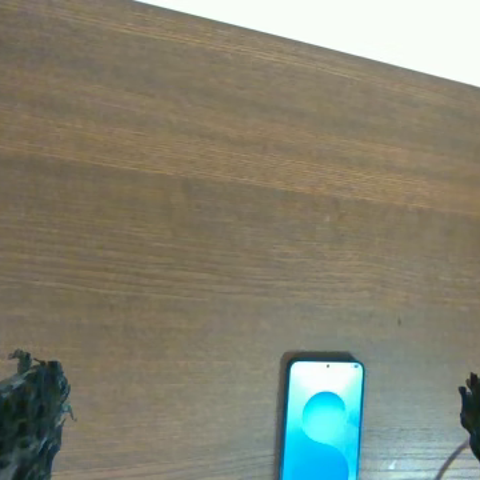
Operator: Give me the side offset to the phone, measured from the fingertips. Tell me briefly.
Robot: Just about 0.047 m to the right.
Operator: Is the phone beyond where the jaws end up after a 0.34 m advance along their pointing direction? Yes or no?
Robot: no
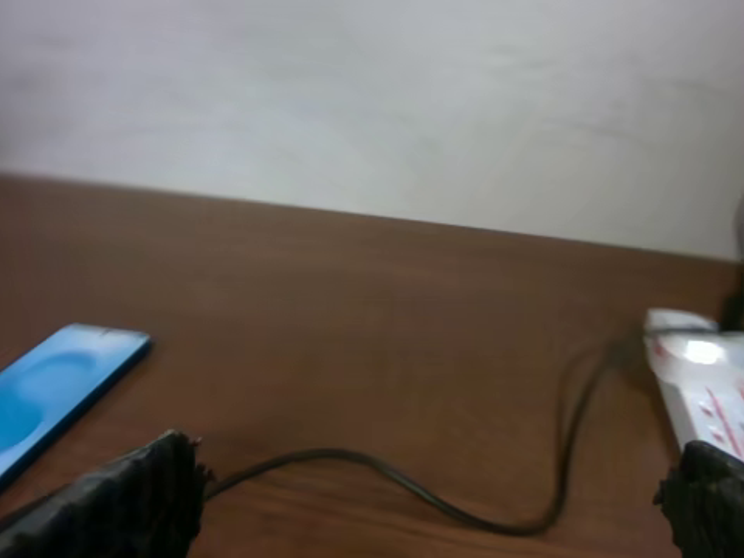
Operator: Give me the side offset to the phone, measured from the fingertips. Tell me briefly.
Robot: Just about 0.260 m to the left.
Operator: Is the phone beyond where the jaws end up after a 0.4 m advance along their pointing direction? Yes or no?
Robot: no
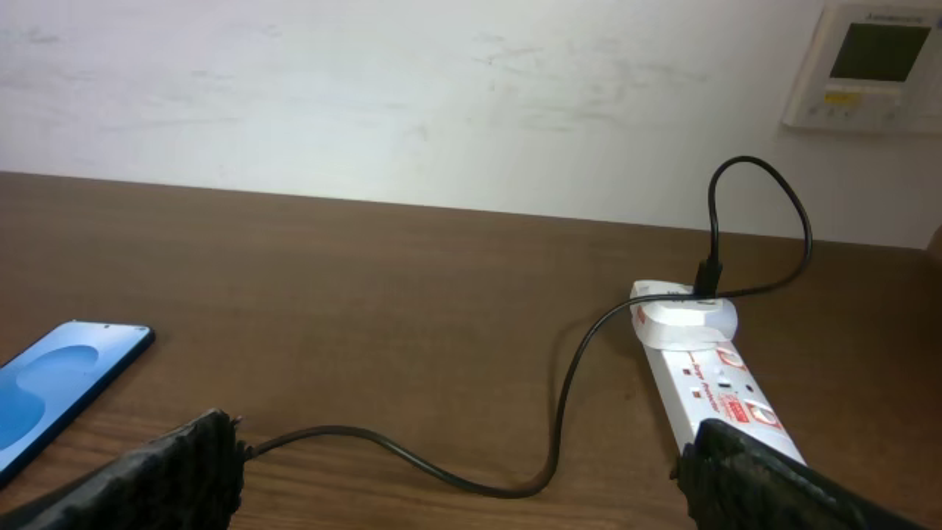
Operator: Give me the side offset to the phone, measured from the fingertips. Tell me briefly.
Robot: Just about 0.276 m to the left.
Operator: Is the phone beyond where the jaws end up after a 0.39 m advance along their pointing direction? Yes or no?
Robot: no
